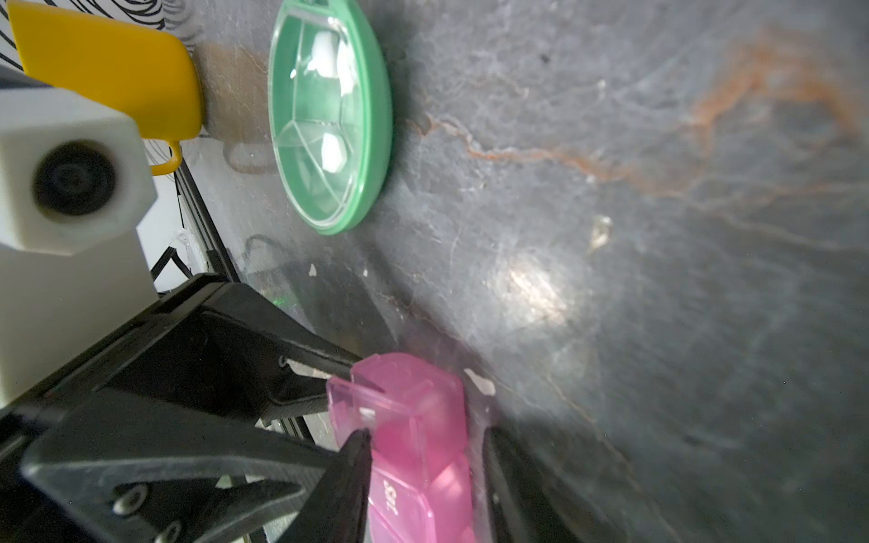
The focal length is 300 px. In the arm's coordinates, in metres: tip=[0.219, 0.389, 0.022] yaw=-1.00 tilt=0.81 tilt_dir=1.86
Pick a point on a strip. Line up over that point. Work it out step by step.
Strip: at (414, 423)
Where the gripper would land: (428, 443)
Offset right in the picture ≈ 0.002 m
Offset up in the picture ≈ 0.013 m
Picture right, in the arm's axes = (cos(yaw), sin(yaw)) = (cos(-1.00), sin(-1.00)) = (0.540, -0.841)
Picture up, in the arm's axes = (-sin(yaw), cos(yaw)) = (0.841, 0.540)
Move = offset right · picture right + offset up · picture up = 0.002 · (0.540, -0.841) + 0.013 · (0.841, 0.540) = (0.012, 0.005) m
Goal = tip + move = (0.219, 0.389) + (0.012, 0.005) = (0.231, 0.394) m
Length of the move = √(0.012² + 0.005²) = 0.013 m
Lined up before the move (within 0.02 m)? 0.013 < 0.02, so yes
